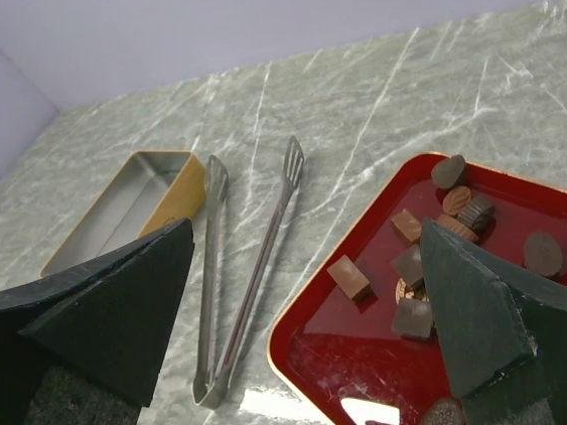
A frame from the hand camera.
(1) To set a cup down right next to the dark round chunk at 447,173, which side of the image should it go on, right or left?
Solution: right
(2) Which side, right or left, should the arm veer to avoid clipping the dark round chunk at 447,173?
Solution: left
